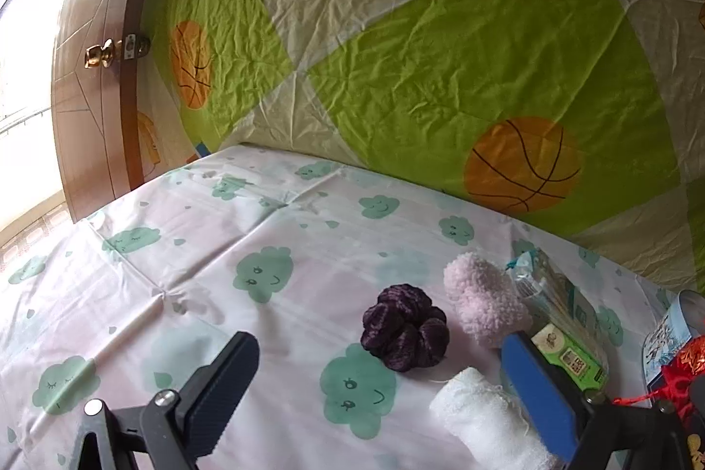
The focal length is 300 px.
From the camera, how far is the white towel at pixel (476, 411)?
12.7 cm.

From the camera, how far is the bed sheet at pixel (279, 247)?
25.2 cm.

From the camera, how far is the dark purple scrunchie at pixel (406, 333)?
16.8 cm.

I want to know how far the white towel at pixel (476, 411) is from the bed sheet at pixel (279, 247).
20.3 cm.

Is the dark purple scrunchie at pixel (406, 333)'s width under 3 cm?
No.

